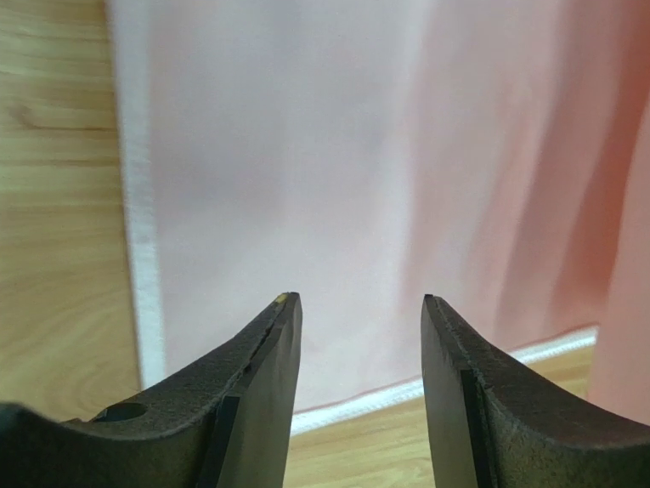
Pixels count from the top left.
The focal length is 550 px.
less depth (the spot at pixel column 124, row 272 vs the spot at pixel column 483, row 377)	spot at pixel column 483, row 377
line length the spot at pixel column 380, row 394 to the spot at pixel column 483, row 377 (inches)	7
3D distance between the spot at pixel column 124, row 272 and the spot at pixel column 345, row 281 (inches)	3
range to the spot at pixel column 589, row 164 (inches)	10
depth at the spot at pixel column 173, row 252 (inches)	7
